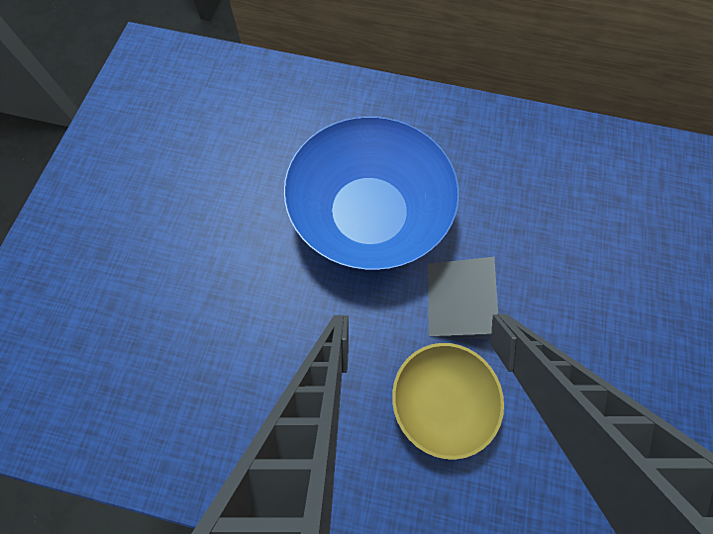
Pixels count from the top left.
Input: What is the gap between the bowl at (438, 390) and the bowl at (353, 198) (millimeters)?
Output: 83
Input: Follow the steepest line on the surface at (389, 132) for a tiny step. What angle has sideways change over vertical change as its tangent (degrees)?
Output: 37
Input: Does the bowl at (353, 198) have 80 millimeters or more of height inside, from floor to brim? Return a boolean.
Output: false
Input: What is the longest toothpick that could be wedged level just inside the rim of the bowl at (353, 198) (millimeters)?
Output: 181
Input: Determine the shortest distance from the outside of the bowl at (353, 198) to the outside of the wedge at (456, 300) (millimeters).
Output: 33
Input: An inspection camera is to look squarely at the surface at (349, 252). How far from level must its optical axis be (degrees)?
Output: 48
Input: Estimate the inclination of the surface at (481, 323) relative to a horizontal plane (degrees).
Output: 25
